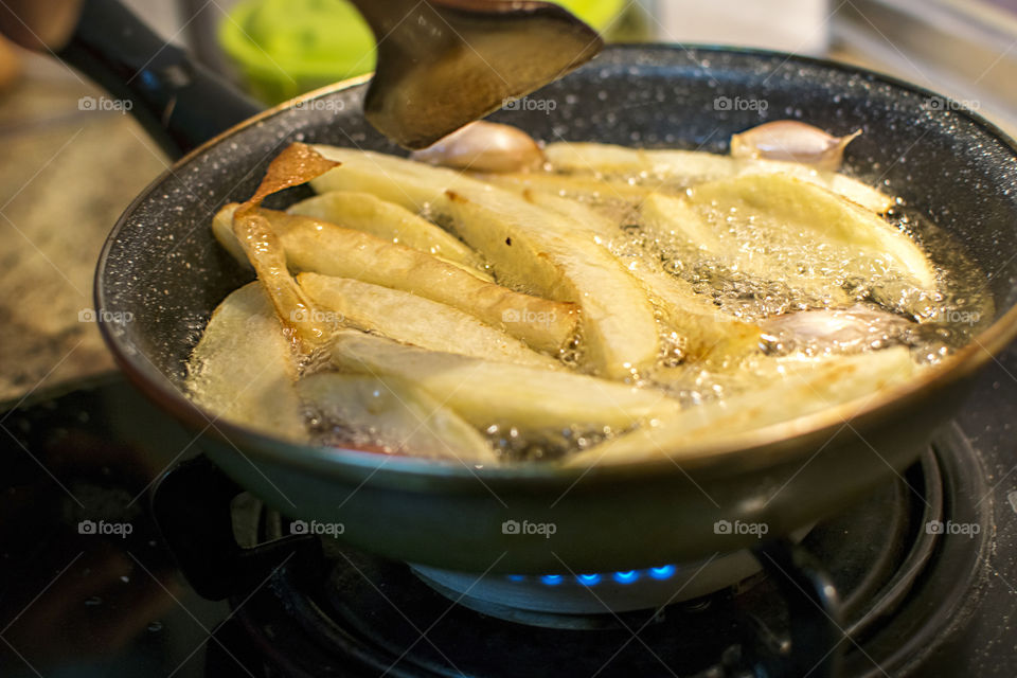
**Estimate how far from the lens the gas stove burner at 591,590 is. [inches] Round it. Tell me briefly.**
Somewhere near 12 inches.

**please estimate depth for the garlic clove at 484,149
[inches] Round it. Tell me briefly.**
Roughly 15 inches from the viewpoint.

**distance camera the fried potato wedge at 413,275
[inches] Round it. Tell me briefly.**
Estimated at 13 inches.

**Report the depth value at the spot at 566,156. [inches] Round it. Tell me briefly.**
About 15 inches.

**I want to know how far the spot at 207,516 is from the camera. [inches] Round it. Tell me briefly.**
The camera is 12 inches from the spot at 207,516.

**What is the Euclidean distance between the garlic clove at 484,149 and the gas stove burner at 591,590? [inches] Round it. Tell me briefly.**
I get 5 inches.

